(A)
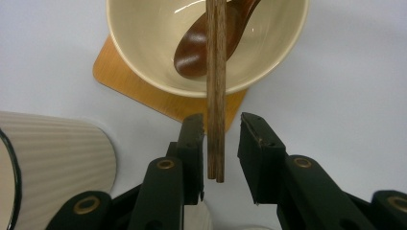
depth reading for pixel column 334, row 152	17 centimetres
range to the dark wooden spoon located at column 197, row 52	16 centimetres
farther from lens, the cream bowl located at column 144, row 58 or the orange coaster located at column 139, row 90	the orange coaster
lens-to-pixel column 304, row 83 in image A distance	18 centimetres
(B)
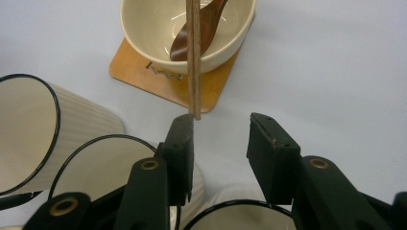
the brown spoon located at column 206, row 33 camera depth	20 centimetres
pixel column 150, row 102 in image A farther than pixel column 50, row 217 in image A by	7 centimetres
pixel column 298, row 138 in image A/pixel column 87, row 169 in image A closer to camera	pixel column 87, row 169 in image A
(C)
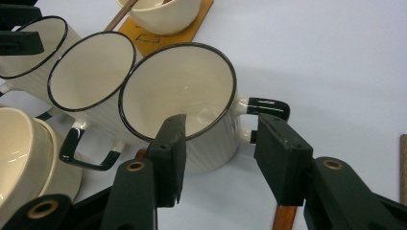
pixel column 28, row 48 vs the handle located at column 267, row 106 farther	pixel column 28, row 48
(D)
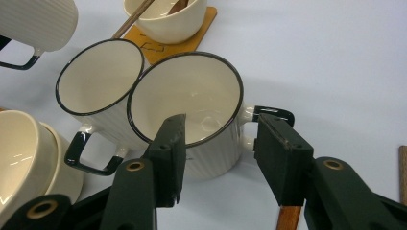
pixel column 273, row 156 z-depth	8 centimetres
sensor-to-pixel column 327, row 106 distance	23 centimetres
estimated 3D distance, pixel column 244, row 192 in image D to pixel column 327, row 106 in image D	13 centimetres
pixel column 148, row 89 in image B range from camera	24 centimetres
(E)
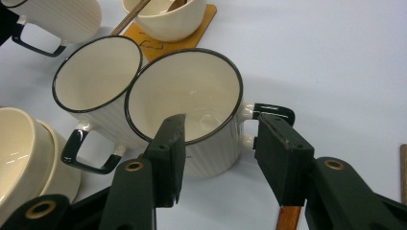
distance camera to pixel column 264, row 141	9 centimetres
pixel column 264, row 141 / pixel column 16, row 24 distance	37 centimetres
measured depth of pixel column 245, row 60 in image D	29 centimetres
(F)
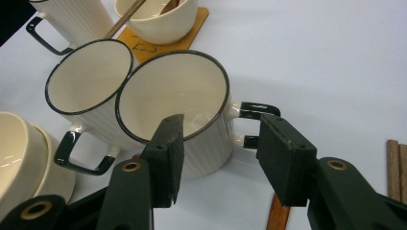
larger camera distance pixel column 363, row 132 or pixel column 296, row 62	pixel column 296, row 62
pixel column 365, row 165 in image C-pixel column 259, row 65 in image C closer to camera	pixel column 365, row 165 in image C
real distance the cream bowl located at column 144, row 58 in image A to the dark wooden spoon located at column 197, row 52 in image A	4 centimetres
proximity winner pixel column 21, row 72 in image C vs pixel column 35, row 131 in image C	pixel column 35, row 131 in image C
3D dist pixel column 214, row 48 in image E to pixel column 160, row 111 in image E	15 centimetres
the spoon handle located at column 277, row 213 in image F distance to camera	19 centimetres
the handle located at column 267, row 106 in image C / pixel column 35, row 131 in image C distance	19 centimetres
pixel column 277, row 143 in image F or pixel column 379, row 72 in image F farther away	pixel column 379, row 72 in image F
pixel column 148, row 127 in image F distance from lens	20 centimetres
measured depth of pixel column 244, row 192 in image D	21 centimetres
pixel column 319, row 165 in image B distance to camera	7 centimetres
